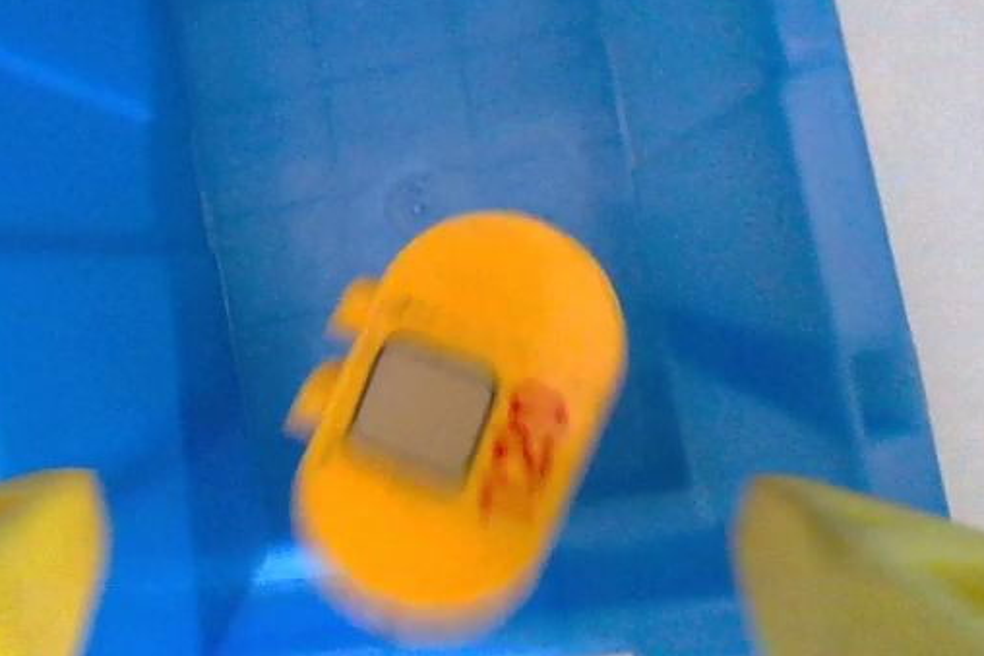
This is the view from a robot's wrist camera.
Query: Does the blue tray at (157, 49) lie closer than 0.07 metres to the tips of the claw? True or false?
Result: false
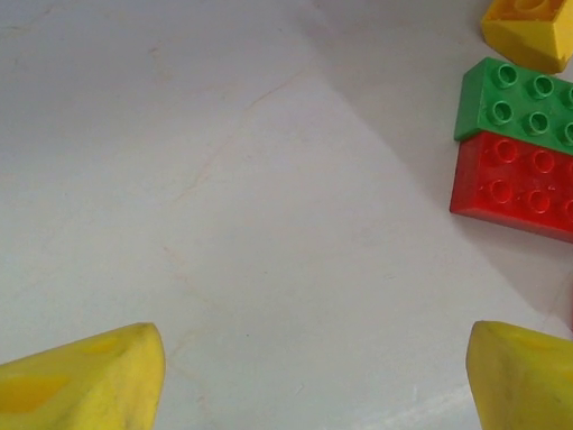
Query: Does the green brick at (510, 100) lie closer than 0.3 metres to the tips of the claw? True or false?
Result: true
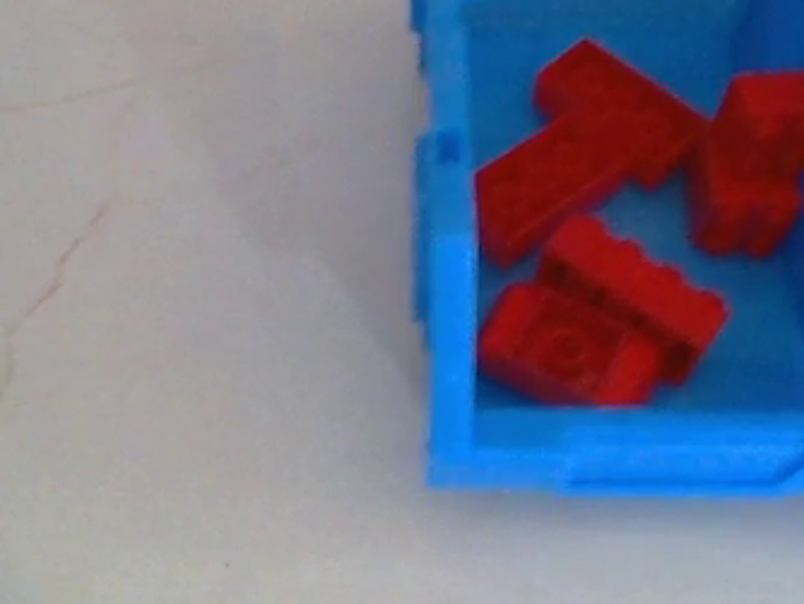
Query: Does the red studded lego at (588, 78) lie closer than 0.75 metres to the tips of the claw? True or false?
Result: true
